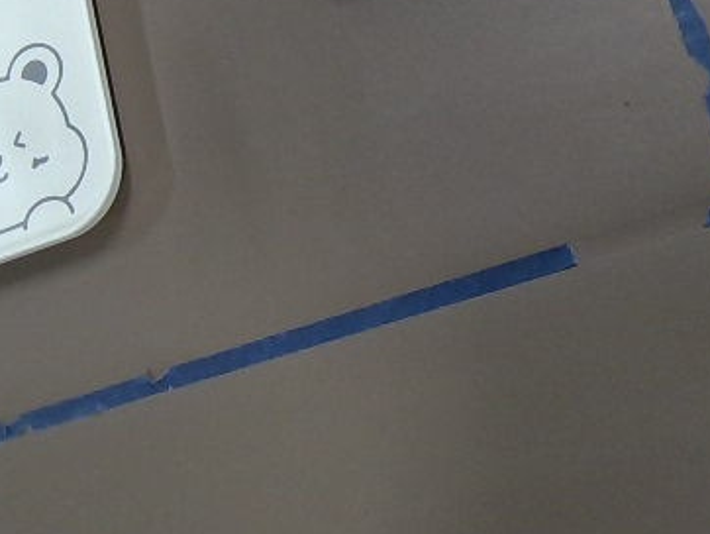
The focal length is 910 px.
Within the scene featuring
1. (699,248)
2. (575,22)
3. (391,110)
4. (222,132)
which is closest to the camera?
(699,248)

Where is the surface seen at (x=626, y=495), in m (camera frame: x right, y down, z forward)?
(0.103, 0.086, 0.343)

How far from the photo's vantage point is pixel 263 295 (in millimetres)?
402

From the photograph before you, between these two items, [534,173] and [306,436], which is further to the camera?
[306,436]

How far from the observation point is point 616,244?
0.352 meters

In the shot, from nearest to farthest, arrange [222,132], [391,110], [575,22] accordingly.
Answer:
[575,22], [391,110], [222,132]

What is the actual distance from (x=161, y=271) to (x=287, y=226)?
64 mm

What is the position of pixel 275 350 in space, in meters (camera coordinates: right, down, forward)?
(-0.034, 0.036, 0.398)

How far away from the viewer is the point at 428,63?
0.385m

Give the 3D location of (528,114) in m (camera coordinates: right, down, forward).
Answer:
(0.072, -0.063, 0.368)

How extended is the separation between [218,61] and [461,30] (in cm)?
11.6

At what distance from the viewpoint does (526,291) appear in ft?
1.189

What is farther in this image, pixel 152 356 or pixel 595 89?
pixel 152 356

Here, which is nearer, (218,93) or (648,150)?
(648,150)

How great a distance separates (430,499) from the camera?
369mm

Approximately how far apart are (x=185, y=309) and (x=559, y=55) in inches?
7.80

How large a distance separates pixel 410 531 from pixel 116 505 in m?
0.136

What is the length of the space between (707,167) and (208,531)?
0.256 meters

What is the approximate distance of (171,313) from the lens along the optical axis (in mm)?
417

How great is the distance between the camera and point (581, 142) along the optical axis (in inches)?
14.16

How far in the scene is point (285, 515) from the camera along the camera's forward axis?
39.0cm

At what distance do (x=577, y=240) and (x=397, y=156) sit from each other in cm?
8.5

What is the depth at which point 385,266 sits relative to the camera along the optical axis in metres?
0.384
